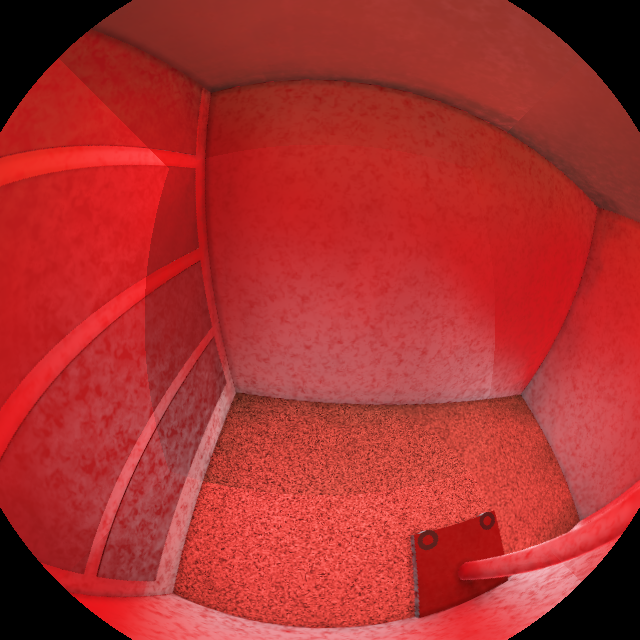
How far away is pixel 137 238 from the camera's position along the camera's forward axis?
1.617 feet

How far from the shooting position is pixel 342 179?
80.0 cm

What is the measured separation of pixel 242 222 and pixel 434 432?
1.710m

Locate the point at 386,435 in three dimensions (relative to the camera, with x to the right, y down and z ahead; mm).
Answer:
(431, 748, 1271)

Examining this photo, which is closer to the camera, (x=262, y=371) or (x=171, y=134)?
(x=171, y=134)

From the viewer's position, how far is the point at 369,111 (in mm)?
624

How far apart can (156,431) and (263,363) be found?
0.790m

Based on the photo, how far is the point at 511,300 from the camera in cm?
101.7

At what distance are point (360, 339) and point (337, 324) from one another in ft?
0.526

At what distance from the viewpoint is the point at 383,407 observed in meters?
1.475

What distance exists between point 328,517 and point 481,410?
1425 millimetres

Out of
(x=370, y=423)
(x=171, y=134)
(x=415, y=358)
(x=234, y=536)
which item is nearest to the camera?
(x=171, y=134)

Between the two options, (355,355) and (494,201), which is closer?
(494,201)

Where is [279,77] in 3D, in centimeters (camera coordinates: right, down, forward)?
(-16.8, -100.6, 51.9)

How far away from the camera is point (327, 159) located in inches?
29.79

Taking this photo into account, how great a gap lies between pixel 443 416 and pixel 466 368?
40.1 cm

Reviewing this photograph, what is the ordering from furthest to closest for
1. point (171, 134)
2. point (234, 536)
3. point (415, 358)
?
1. point (415, 358)
2. point (234, 536)
3. point (171, 134)

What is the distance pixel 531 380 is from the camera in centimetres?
137.2

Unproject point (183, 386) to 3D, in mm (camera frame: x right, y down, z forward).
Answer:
(-600, 292, 826)

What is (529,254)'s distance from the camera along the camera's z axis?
857 mm

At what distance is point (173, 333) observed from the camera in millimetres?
755

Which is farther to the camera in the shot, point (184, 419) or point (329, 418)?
point (329, 418)

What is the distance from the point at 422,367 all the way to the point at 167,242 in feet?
4.897
